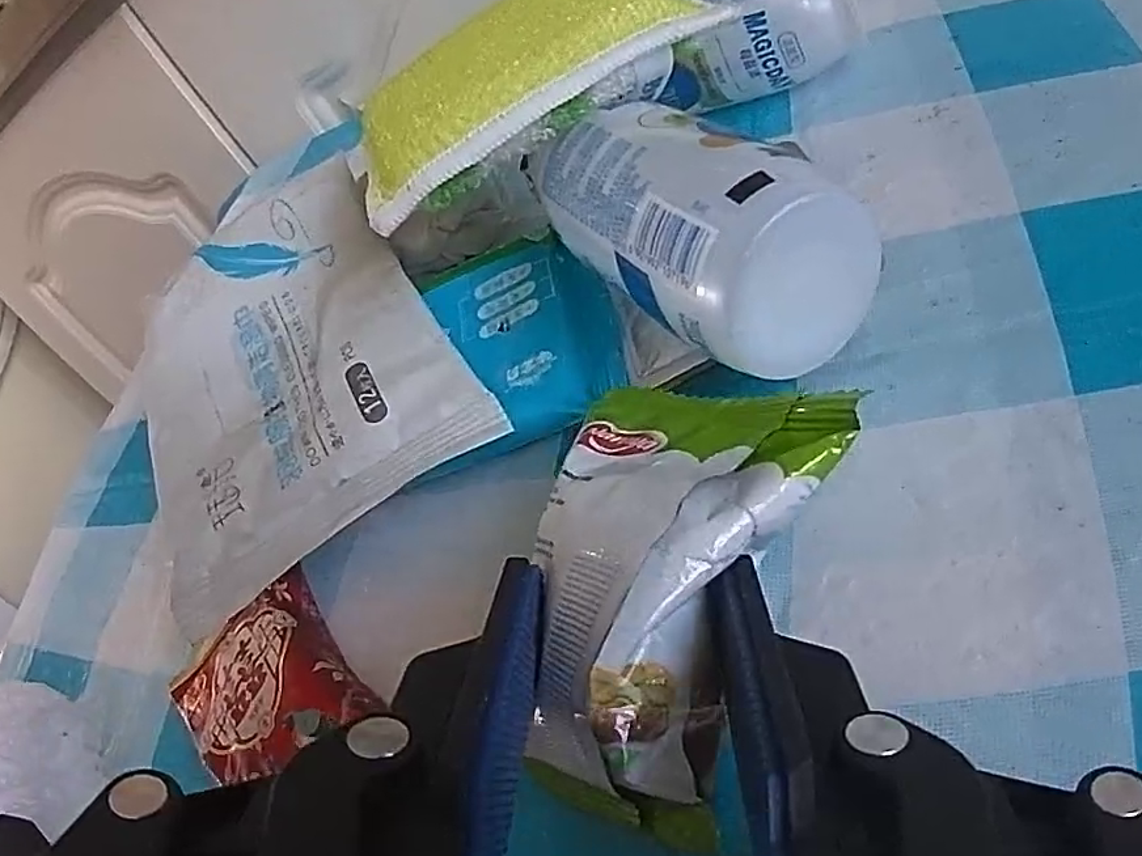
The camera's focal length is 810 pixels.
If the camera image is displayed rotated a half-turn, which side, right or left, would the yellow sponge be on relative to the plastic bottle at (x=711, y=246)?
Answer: Right.
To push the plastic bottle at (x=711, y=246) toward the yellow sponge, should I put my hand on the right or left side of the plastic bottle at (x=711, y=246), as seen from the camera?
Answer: Right.
